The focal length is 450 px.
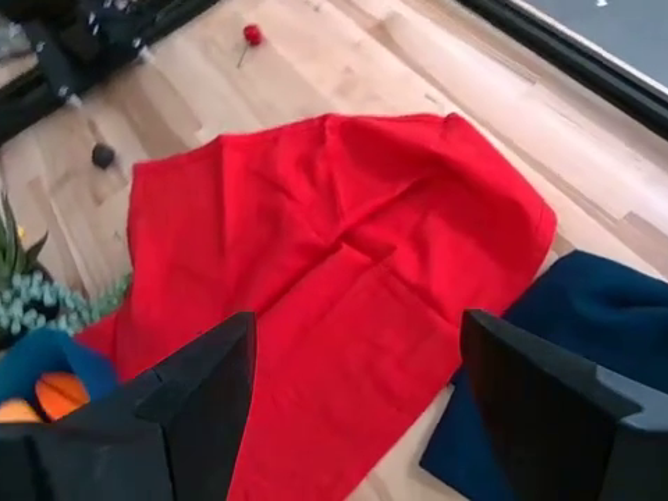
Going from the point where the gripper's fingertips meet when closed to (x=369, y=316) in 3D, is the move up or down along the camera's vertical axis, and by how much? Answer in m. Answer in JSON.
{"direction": "down", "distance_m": 0.035}

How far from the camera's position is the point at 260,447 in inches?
13.54

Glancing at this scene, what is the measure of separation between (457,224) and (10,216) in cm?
38.1

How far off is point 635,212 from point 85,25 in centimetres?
61.2

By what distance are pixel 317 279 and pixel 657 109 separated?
0.320 metres

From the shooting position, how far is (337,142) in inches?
17.48

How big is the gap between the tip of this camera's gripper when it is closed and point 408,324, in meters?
0.259

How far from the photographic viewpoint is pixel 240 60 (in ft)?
1.743

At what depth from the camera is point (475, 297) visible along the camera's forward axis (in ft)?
1.181

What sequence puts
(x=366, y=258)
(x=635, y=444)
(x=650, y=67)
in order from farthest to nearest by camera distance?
1. (x=650, y=67)
2. (x=366, y=258)
3. (x=635, y=444)

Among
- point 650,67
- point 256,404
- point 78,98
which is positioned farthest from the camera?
point 650,67

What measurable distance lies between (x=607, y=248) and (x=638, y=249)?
2.1 cm

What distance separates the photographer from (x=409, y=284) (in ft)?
1.210

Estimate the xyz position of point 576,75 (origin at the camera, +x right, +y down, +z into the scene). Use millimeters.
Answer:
(227, -164, 426)

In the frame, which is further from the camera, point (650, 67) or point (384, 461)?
point (650, 67)

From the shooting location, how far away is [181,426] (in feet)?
0.203

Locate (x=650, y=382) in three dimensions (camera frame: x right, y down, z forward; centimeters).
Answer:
(21.0, 8.7, 30.2)

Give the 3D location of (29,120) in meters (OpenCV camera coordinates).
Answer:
(-0.382, -0.163, 0.553)

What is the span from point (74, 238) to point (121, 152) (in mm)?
112

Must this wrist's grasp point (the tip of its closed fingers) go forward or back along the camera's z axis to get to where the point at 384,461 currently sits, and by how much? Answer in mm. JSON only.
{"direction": "forward", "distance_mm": 216}

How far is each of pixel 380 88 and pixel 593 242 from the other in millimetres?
251

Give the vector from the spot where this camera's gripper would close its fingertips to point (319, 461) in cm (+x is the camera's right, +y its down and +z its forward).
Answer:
(-1.9, 13.7, 22.3)

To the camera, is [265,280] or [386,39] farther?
[386,39]

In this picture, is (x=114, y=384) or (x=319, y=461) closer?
(x=319, y=461)

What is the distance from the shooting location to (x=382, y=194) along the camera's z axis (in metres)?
0.405

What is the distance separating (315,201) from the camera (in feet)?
1.377

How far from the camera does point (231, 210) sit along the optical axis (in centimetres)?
43.6
